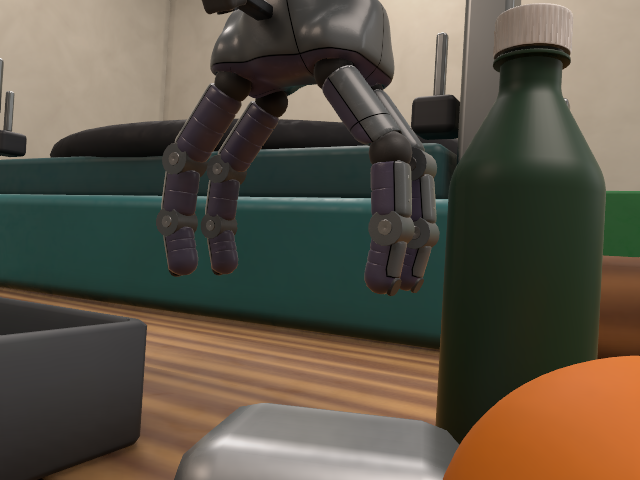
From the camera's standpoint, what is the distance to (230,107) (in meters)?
0.350

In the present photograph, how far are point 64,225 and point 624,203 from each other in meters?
2.189

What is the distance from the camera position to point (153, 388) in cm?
37.3

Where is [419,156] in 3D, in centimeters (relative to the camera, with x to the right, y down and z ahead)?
(5.8, -4.9, 32.9)

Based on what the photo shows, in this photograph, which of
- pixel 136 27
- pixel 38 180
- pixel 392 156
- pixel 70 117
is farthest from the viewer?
pixel 136 27

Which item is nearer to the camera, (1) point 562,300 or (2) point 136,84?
(1) point 562,300

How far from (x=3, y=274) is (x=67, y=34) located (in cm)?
391.3

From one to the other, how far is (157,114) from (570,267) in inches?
205.54

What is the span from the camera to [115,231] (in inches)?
31.59

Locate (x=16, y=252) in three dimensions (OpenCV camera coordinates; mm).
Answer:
(-494, 20, 910)

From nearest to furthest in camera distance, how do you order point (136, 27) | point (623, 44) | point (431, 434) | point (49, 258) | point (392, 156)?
point (431, 434)
point (392, 156)
point (49, 258)
point (623, 44)
point (136, 27)

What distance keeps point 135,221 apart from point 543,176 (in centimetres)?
67.5

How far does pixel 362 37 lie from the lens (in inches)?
12.18

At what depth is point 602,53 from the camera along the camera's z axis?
339.5 cm

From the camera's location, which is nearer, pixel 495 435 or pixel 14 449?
pixel 495 435

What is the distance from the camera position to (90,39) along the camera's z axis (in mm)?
4394

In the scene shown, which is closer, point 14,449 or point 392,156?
point 14,449

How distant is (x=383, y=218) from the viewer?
29.1cm

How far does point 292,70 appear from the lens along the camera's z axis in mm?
325

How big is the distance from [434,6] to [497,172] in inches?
161.87

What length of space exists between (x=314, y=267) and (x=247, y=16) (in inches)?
14.07

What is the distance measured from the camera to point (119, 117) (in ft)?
15.346

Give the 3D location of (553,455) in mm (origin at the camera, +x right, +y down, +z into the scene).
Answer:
(34, 31, 82)
